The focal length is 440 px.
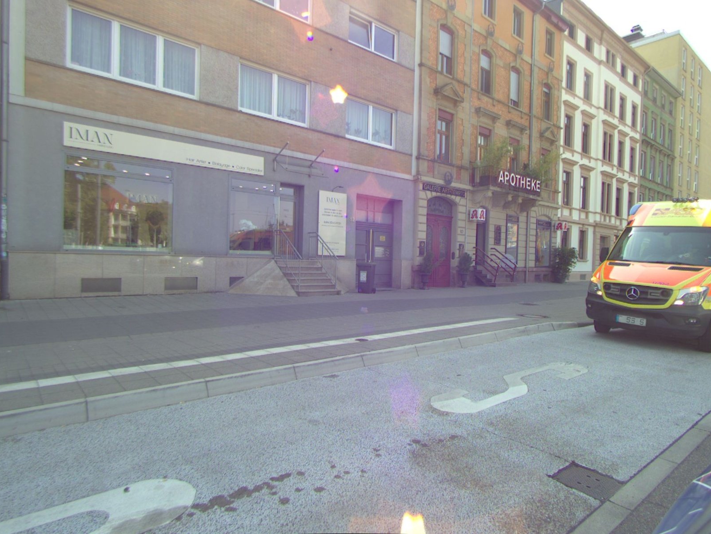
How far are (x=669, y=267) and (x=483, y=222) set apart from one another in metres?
15.1

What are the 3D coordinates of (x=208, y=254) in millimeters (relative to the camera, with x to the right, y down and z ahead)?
(-4335, -353, 12992)

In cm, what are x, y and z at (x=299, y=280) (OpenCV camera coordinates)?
(-166, 38, 1311)

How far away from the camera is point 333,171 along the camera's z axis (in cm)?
1588

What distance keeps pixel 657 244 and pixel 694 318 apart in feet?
9.07

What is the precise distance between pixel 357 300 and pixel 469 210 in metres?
10.9

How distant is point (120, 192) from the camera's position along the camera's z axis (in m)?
16.6

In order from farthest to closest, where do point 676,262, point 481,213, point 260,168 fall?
point 481,213
point 260,168
point 676,262

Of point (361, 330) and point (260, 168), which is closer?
point (361, 330)

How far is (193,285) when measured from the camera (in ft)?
41.9

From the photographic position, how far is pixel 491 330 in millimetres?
7408

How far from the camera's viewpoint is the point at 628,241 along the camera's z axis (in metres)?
9.65

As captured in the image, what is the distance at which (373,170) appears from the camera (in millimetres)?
17106

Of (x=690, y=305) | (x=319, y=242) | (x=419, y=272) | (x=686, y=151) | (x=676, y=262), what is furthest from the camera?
(x=686, y=151)

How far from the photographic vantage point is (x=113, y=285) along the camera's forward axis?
450 inches

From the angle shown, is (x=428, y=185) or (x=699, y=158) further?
(x=699, y=158)

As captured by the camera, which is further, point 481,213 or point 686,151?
point 686,151

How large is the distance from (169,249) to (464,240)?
13288 mm

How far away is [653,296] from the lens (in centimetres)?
753

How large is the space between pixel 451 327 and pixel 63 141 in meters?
10.0

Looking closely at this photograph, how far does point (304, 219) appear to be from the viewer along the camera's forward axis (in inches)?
597

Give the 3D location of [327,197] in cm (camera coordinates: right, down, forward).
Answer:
(-98, -239, 1569)

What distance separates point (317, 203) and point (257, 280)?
3.67 m
